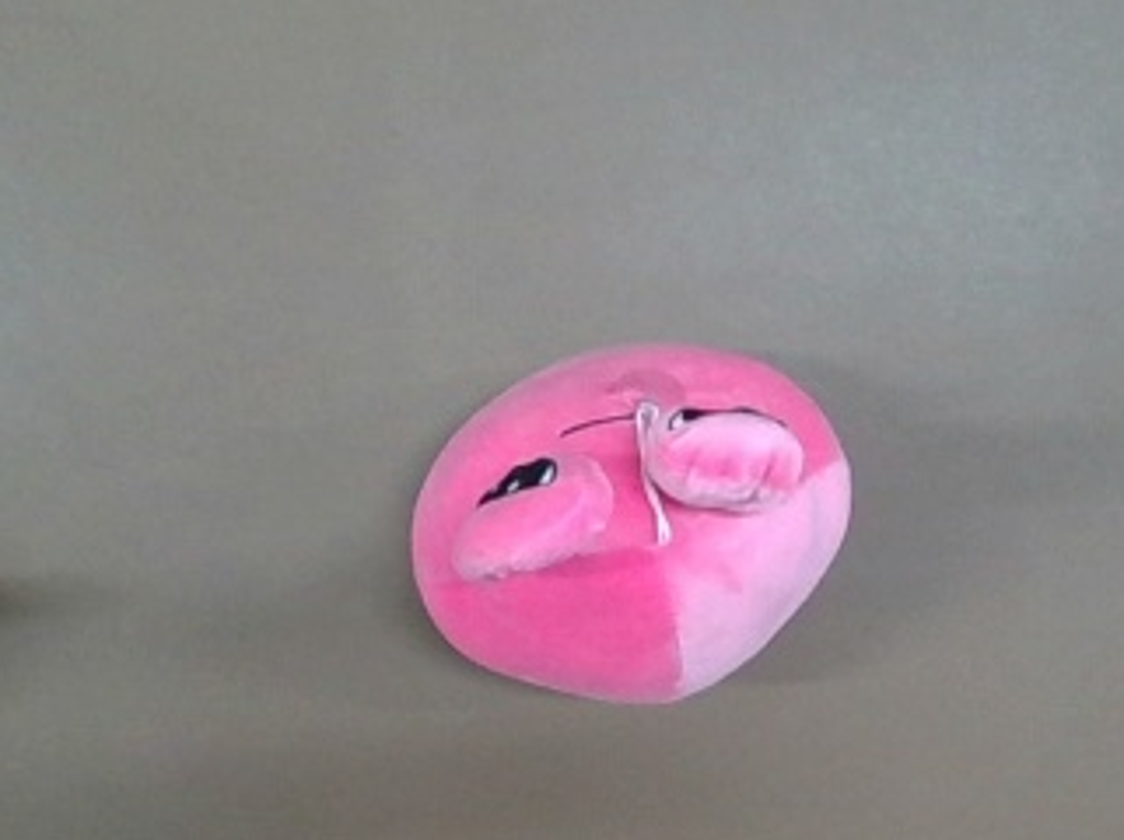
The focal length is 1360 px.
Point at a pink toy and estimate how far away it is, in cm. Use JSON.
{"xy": [635, 519], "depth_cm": 57.2}
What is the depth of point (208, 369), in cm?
64.8
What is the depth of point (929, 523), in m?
0.653
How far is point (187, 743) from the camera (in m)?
0.674
